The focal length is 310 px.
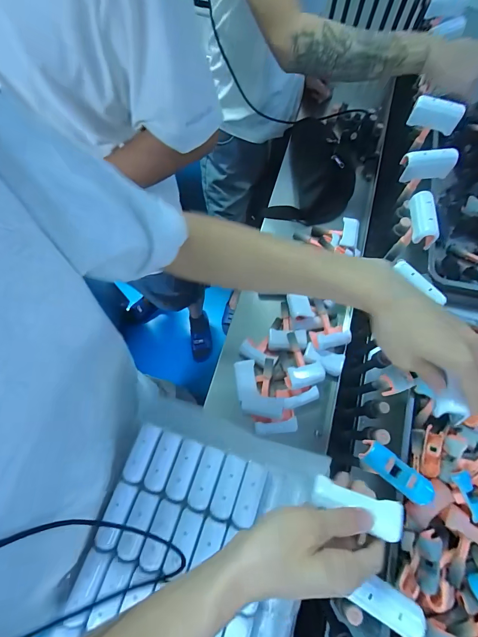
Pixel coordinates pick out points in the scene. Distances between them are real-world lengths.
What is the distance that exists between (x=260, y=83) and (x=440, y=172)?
0.538 metres

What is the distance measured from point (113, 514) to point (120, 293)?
120.6 centimetres

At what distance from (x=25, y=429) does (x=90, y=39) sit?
41.2 cm

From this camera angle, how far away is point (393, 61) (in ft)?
1.656

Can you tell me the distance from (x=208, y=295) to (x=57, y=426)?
1.313 metres

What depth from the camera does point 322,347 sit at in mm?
596

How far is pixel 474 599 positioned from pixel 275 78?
1096 mm

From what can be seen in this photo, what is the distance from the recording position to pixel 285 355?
0.610 m

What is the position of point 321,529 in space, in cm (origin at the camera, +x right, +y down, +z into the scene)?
(6.5, 16.7, 24.3)

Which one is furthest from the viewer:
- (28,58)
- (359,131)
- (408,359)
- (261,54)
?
(359,131)

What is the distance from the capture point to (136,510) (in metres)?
0.404

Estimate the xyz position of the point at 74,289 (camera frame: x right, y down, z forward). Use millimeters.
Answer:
(-152, -26, 285)

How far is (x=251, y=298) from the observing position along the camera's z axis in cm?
67.5

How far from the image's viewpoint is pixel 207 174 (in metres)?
0.957

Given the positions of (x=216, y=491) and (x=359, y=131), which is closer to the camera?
(x=216, y=491)

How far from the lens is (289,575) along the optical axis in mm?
226

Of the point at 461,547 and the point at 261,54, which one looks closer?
the point at 461,547

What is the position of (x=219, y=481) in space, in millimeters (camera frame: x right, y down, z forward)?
(-26, 217, 410)

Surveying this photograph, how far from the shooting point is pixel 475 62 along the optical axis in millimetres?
538

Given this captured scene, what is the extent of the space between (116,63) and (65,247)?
0.273 meters

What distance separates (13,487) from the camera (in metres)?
0.275

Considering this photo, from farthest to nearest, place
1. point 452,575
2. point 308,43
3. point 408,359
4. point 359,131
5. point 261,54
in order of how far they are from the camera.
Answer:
point 359,131, point 261,54, point 308,43, point 452,575, point 408,359

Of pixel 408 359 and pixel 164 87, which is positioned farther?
pixel 164 87
